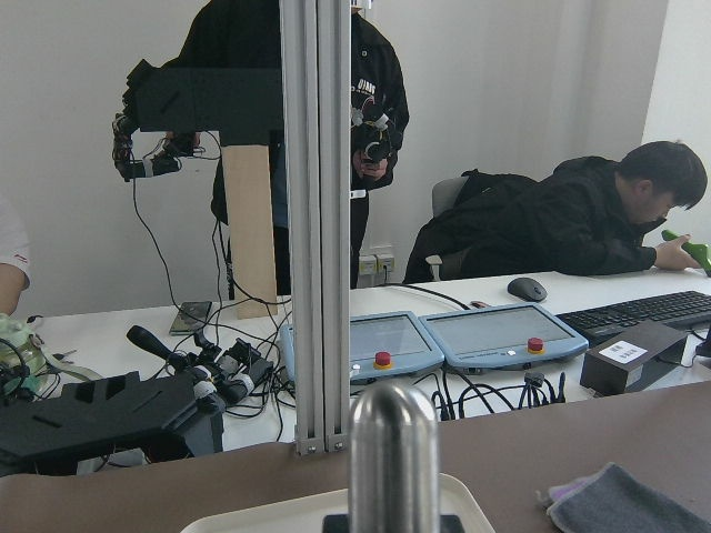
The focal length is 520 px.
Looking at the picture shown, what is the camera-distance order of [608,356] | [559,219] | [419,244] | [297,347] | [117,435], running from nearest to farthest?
[297,347] < [117,435] < [608,356] < [559,219] < [419,244]

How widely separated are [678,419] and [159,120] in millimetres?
1021

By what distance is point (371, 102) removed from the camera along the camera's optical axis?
46.59 inches

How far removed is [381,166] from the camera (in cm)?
137.1

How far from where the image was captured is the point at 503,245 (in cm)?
172.0

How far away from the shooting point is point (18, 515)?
1.750ft

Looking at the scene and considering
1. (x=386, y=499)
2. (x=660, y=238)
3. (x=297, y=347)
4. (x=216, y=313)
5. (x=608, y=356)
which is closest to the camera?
(x=386, y=499)

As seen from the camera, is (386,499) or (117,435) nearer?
(386,499)

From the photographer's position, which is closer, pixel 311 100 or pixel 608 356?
pixel 311 100

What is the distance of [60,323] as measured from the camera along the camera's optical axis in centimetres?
119.1

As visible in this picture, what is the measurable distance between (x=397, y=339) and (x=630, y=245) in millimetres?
876

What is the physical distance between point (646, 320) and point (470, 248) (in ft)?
2.710

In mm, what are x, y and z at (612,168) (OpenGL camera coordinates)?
(805, 318, -1620)

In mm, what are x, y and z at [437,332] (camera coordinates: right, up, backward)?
(170, -132, -1081)

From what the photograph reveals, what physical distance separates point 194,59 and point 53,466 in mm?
1129

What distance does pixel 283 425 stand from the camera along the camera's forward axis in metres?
0.843

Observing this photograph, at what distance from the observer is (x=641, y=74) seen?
1932 millimetres

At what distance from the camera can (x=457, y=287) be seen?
54.52 inches

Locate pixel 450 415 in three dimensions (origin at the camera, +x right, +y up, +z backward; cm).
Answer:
(14.5, -22.5, -79.6)

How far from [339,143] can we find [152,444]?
0.448m

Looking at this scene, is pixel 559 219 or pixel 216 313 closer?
pixel 216 313

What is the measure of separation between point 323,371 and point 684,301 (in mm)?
1050

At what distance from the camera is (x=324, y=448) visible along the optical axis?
625mm
